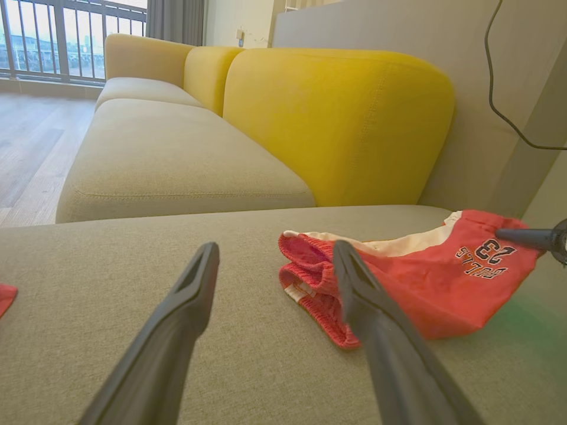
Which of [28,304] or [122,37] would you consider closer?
[28,304]

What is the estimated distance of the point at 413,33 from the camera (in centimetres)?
89.4

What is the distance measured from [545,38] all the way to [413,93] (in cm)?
28.3

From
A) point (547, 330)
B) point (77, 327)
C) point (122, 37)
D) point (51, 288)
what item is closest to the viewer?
point (77, 327)

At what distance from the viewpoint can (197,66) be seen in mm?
2053

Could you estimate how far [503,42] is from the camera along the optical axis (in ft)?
2.227

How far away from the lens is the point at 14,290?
0.757 feet

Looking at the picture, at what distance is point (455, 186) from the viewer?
795 millimetres

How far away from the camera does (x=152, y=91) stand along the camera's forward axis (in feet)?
5.764

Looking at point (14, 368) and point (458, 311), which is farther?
point (458, 311)

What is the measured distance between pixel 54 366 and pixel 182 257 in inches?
6.06

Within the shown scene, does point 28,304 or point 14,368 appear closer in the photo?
point 14,368

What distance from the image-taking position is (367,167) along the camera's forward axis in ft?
2.393

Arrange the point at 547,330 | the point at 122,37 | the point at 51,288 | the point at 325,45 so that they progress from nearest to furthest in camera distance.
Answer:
the point at 51,288 < the point at 547,330 < the point at 325,45 < the point at 122,37

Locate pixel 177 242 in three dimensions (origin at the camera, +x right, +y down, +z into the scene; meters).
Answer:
(-0.130, 0.037, 0.349)

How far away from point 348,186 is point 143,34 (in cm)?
349.3

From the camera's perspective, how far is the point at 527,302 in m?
0.373

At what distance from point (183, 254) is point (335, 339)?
190mm

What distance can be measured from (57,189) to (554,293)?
1.612 m

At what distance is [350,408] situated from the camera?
203mm

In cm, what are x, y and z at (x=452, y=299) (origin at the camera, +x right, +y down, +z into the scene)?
(17.9, 9.2, 30.2)

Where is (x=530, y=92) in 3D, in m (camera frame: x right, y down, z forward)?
(0.547, -0.267, 0.642)

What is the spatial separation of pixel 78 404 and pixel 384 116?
0.712 m
